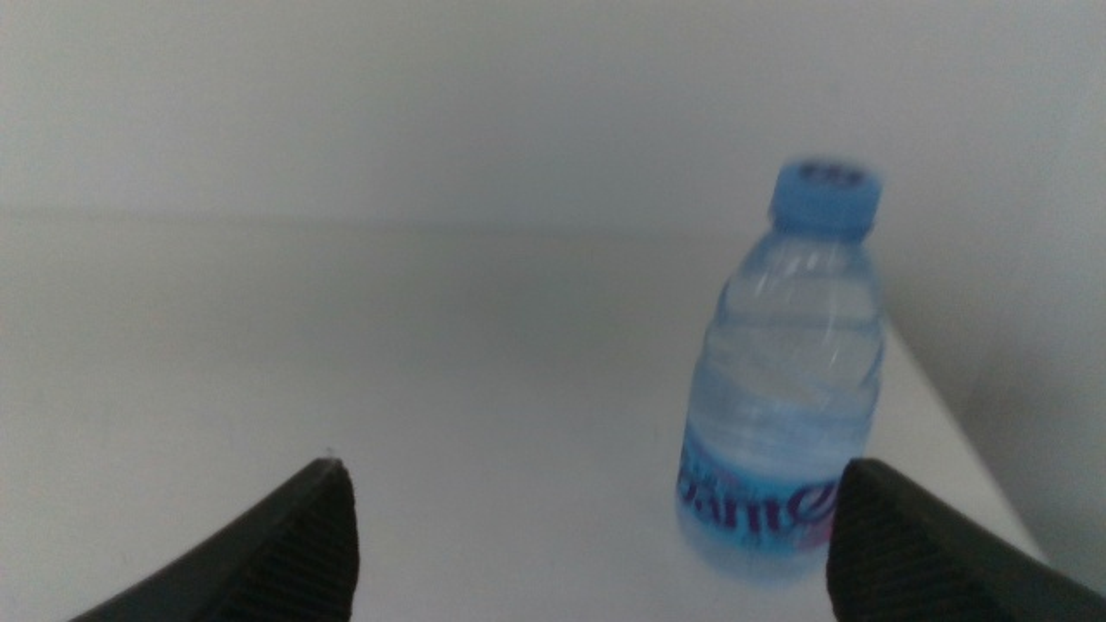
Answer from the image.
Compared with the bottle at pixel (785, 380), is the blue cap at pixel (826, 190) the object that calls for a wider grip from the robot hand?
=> no
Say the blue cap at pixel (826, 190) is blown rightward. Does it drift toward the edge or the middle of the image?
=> the edge
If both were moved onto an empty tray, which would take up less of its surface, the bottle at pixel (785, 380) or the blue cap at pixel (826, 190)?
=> the blue cap
